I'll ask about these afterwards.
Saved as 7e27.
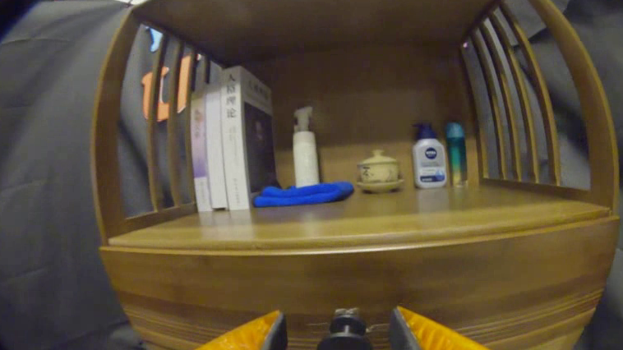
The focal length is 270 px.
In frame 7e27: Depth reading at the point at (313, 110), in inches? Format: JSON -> {"answer_in": 21}
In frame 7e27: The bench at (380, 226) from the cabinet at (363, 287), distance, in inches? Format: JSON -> {"answer_in": 2}
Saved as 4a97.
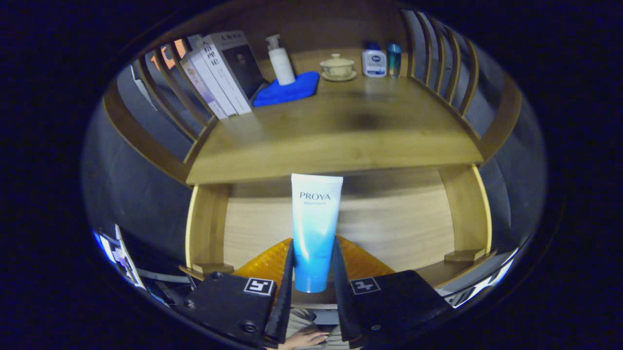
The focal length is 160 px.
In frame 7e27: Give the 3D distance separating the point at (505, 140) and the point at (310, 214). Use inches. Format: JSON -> {"answer_in": 14}
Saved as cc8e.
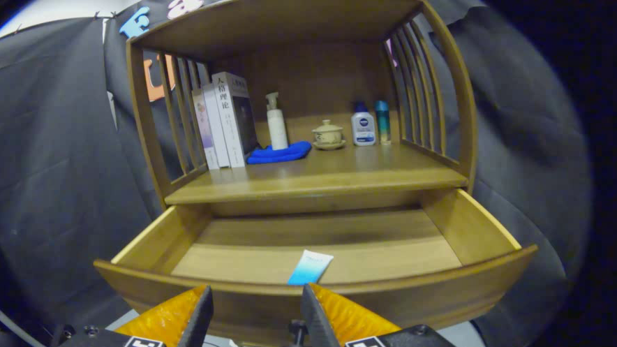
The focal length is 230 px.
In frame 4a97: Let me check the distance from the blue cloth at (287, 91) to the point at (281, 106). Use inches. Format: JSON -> {"answer_in": 2}
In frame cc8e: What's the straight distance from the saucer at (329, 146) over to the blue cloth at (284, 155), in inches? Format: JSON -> {"answer_in": 5}
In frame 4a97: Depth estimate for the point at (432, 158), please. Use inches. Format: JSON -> {"answer_in": 6}
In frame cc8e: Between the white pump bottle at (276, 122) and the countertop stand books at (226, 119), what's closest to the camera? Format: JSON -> {"answer": "countertop stand books"}
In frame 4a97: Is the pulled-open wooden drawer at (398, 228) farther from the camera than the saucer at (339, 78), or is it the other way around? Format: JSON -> {"answer": "saucer"}
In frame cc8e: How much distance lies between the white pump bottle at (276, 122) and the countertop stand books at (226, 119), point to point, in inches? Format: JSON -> {"answer_in": 6}
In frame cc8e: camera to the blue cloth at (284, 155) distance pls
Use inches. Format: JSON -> {"answer_in": 21}
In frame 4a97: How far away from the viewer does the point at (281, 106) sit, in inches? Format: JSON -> {"answer_in": 11}
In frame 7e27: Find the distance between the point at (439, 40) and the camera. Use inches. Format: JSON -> {"answer_in": 18}
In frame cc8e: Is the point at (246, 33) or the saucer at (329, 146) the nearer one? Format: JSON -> {"answer": "point at (246, 33)"}
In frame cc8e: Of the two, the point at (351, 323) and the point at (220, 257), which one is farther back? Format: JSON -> {"answer": "point at (220, 257)"}
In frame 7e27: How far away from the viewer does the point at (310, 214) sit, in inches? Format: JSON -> {"answer_in": 11}
